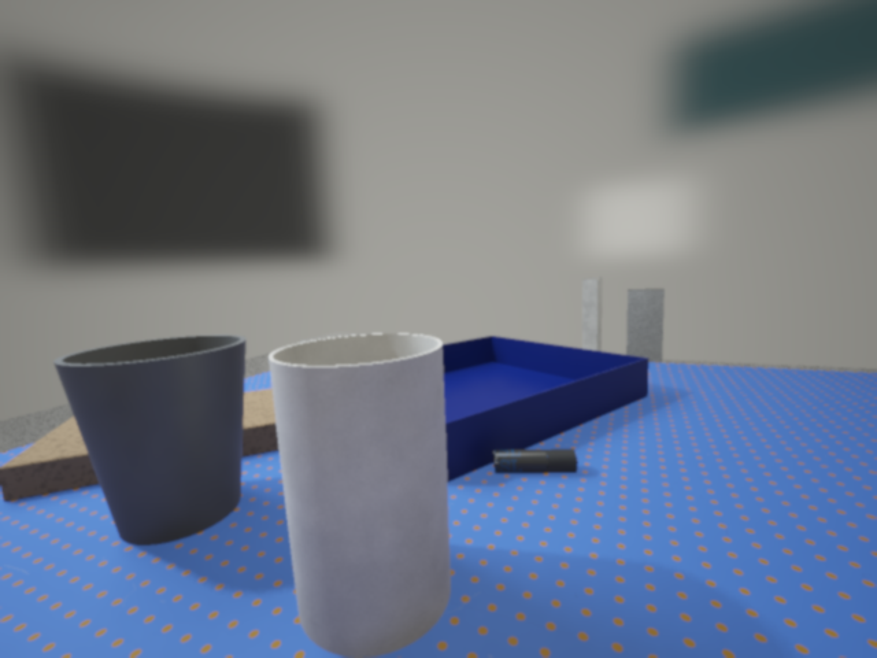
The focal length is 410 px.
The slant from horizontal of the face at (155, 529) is 82°.
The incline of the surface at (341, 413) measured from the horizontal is 90°.
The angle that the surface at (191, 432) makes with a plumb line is 8°.
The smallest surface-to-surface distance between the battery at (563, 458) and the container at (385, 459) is 2.9 inches.
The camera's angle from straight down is 82°.
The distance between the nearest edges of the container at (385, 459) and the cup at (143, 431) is 2.4 inches.
